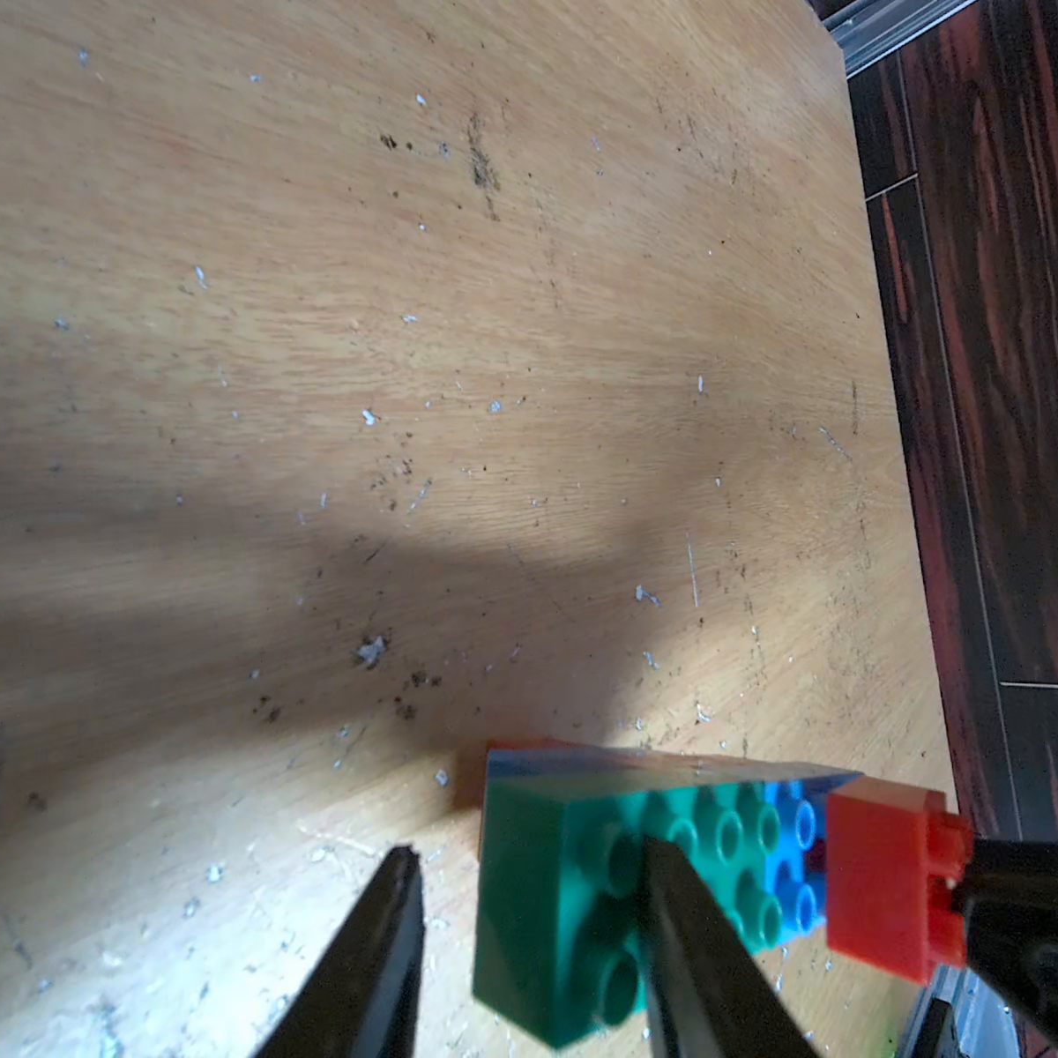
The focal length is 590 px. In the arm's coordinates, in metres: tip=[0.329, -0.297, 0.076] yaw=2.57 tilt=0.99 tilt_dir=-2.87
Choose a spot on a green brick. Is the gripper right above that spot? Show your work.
Green brick: pixel (562, 964)
Where the gripper would land: (520, 871)
Gap right in the image ≈ -0.005 m, ignoring height (the point only appears right of the landing spot because of the viewpoint)
Gap up in the image ≈ -0.007 m
Image right, in the arm's axes = (cos(yaw), sin(yaw)) = (cos(2.57), sin(2.57)) = (-0.841, 0.541)
Image up, in the arm's axes = (-sin(yaw), cos(yaw)) = (-0.541, -0.841)
Move = gap right × image right + gap up × image up = -0.005 × (-0.841, 0.541) + (-0.007) × (-0.541, -0.841) = (0.008, 0.003) m
Goal = tip + move = (0.329, -0.297) + (0.008, 0.003) = (0.337, -0.294) m
Length of the move = √(0.008² + 0.003²) = 0.009 m
Lined up (within 0.02 m)? 0.009 < 0.02, so yes
